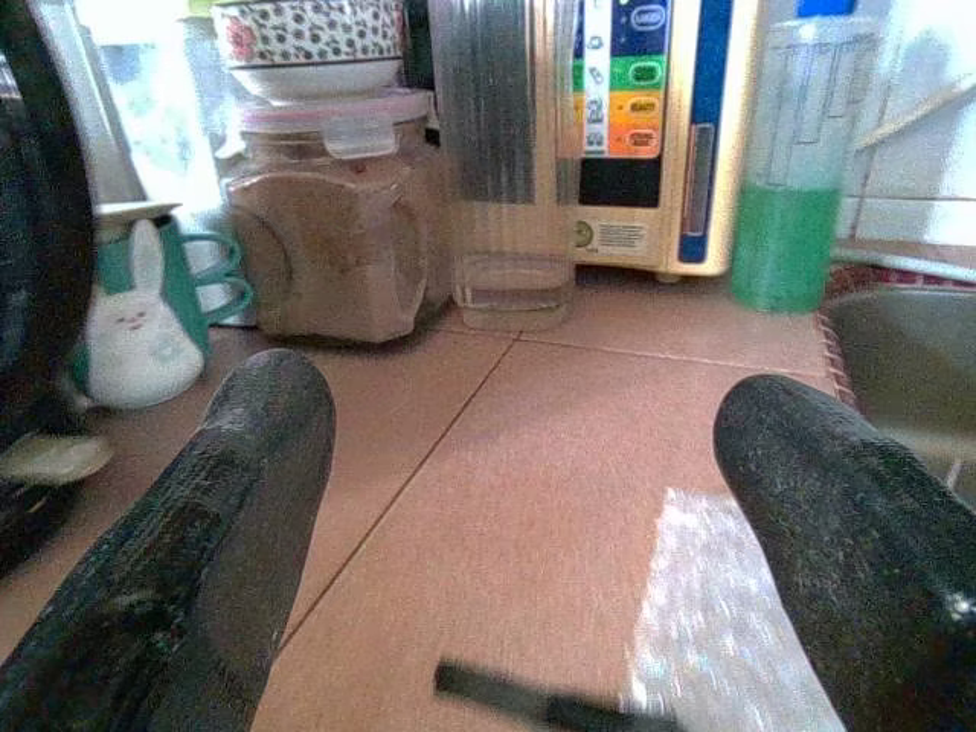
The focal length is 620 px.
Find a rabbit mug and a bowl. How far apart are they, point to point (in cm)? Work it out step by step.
Rabbit mug: pixel (144, 354), depth: about 32.5 cm
Bowl: pixel (290, 49), depth: about 31.5 cm
Difference in the image plane: about 17.8 cm
Depth difference = 32.5 - 31.5 = 1.0 cm
Total distance = sqrt(difference in the image plane^2 + depth difference^2) = sqrt(17.8^2 + 1.0^2) = 17.8 cm
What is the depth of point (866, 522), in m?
0.067
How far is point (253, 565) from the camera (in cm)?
6.9
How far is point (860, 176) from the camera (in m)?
0.525
